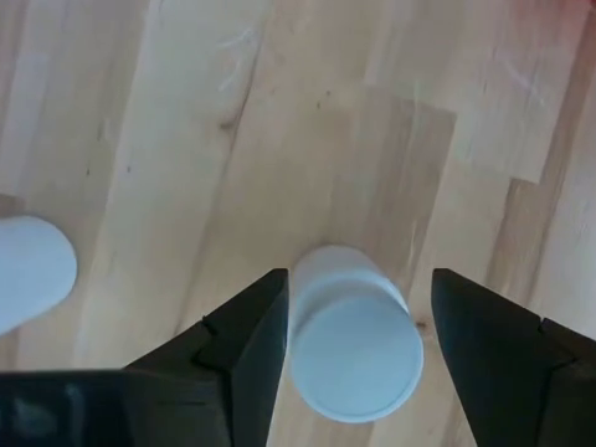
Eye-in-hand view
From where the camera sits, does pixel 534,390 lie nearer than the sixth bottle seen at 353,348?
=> Yep
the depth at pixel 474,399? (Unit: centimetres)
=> 8.2
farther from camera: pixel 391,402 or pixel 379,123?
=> pixel 379,123
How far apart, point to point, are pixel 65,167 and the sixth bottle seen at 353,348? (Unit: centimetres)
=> 14.3
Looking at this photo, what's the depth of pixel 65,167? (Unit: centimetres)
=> 17.3
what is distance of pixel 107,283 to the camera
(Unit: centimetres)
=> 17.9
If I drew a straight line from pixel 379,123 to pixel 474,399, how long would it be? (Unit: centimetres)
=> 11.8
